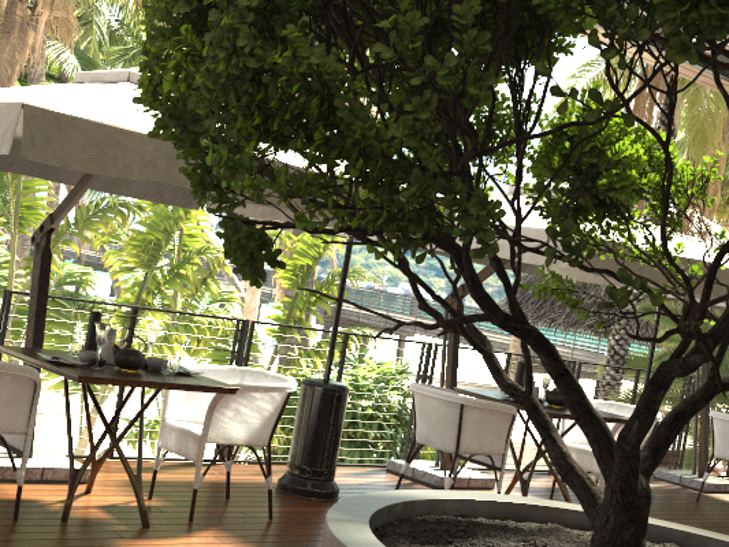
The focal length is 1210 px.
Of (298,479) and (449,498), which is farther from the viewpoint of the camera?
(298,479)

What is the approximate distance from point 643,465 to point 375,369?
12.6 metres

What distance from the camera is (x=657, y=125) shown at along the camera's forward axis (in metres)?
18.9

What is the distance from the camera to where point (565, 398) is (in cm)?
293

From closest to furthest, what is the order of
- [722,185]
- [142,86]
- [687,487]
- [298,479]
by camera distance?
[142,86], [298,479], [687,487], [722,185]

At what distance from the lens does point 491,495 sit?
3.66m

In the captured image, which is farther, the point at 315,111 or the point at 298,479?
the point at 298,479

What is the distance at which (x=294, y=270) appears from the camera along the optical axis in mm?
14803

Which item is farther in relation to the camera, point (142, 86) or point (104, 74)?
point (104, 74)

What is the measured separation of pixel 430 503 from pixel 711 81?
16.1 ft

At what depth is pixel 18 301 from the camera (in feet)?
43.1

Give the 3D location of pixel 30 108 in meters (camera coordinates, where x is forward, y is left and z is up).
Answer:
(4.68, 1.28, 0.63)

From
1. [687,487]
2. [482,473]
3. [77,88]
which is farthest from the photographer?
[687,487]

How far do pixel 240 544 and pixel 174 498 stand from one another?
946 mm

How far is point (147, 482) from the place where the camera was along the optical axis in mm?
7203

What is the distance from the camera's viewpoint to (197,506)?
6.77m

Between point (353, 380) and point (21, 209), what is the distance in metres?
4.57

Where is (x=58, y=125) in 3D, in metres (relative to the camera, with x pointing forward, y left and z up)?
(4.76, 1.20, 0.58)

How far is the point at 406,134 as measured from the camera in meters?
1.87

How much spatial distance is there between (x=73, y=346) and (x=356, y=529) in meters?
3.66

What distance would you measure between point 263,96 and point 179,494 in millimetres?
5299

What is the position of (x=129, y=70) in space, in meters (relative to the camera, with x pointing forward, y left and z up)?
(5.95, 1.15, 0.99)

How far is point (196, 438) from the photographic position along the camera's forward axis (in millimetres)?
6439
